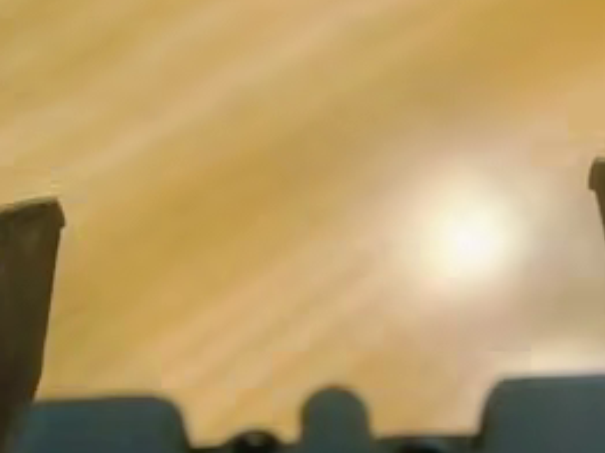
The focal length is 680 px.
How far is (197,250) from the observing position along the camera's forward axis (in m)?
0.295

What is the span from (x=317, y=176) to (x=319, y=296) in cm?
5.4

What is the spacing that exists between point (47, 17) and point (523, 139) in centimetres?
22.1

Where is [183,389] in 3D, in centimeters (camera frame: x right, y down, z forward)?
(-4.9, 6.8, 28.4)

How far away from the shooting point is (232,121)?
0.307 m

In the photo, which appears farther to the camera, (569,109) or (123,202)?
(569,109)

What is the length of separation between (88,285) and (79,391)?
0.142ft

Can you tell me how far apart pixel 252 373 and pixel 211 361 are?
0.059 feet

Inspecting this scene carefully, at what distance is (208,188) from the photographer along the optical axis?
0.301 metres

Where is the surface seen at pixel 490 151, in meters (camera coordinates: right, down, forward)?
(0.088, -0.035, 0.317)

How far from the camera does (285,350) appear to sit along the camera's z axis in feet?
0.951

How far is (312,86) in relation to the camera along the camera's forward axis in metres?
0.314

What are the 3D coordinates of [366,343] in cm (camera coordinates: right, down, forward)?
(2.8, 5.1, 29.4)

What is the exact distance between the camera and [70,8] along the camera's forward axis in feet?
1.010

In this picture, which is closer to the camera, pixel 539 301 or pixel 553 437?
pixel 553 437

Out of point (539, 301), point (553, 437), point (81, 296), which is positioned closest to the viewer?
point (553, 437)

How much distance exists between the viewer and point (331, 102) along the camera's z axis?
31.3 centimetres

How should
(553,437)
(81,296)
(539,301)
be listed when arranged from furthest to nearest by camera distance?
(539,301), (81,296), (553,437)

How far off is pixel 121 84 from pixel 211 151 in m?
0.049

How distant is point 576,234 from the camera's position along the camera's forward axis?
31.4cm

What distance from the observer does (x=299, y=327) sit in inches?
11.51

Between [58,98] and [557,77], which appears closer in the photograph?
[58,98]

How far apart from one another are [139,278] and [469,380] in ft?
0.489
